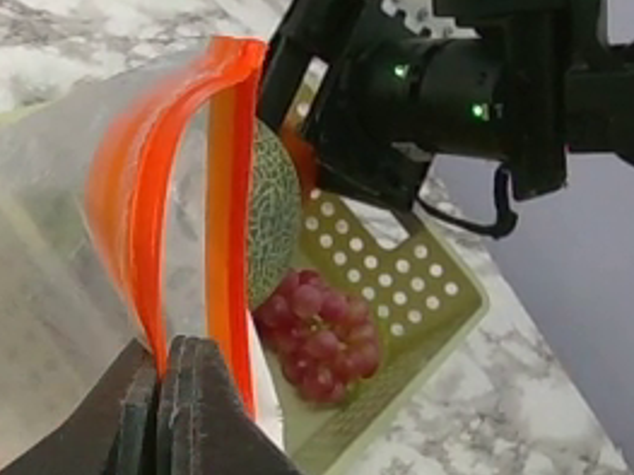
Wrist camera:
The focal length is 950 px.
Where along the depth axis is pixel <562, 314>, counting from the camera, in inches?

33.1 inches

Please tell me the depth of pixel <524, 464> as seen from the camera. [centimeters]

66.9 centimeters

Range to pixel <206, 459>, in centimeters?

9.3 centimeters

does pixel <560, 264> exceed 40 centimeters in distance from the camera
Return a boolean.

true

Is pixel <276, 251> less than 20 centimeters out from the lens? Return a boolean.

false

